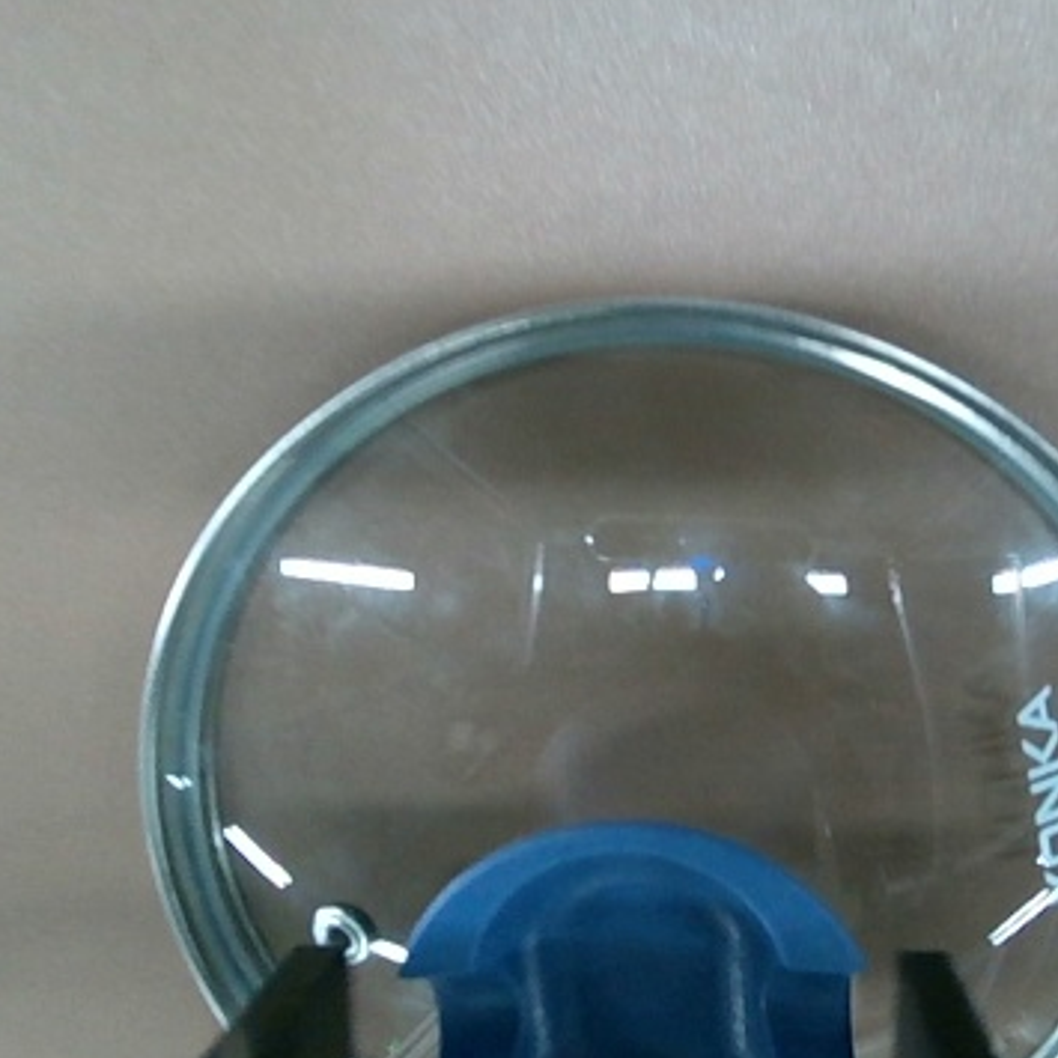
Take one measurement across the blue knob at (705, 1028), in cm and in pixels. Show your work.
Actual span ≈ 5.3 cm
Endpoints: (439, 1039), (850, 1023)
Span in the image = √((850 − 439)² + (1039 − 1023)²) = 411 px
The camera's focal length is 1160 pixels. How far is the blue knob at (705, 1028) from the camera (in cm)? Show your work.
Distance from the camera = focal length × actual span / span in the image = 1160 × 5.3 / 411 = 15.0 cm
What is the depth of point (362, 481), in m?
0.180
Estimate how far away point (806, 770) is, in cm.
18.9
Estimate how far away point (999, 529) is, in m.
0.177
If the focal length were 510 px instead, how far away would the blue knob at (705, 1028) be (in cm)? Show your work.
Distance from the camera = focal length × actual span / span in the image = 510 × 5.3 / 411 = 6.6 cm
